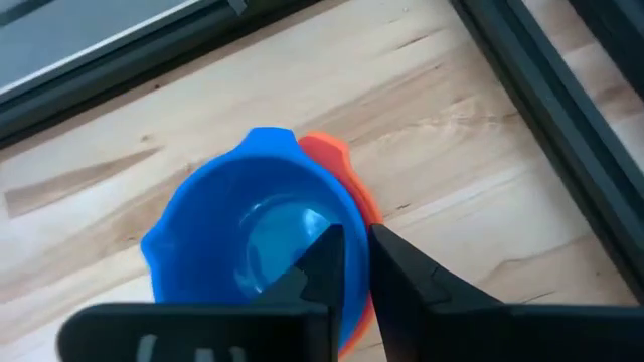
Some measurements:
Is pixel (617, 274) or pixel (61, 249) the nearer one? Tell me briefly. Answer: Of the two, pixel (617, 274) and pixel (61, 249), the one nearest the camera is pixel (617, 274).
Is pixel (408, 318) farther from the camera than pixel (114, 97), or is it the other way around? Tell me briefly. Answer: Between pixel (408, 318) and pixel (114, 97), the one lying at greater depth is pixel (114, 97).
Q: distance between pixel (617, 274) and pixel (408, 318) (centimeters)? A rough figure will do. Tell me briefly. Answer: Measured point to point, pixel (617, 274) and pixel (408, 318) are 15 cm apart.
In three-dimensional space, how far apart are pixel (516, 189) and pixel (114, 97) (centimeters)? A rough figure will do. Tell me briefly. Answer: The direct distance between pixel (516, 189) and pixel (114, 97) works out to 25 cm.
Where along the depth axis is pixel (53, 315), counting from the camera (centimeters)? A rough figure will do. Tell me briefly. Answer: The range from the camera to pixel (53, 315) is 19 cm.
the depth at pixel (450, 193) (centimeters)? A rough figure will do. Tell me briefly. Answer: The depth of pixel (450, 193) is 17 cm.
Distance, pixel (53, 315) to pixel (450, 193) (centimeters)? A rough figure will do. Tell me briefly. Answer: As the crow flies, pixel (53, 315) to pixel (450, 193) is 23 cm.
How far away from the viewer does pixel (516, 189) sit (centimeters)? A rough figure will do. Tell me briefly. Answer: Looking through the camera, pixel (516, 189) is about 17 cm away.
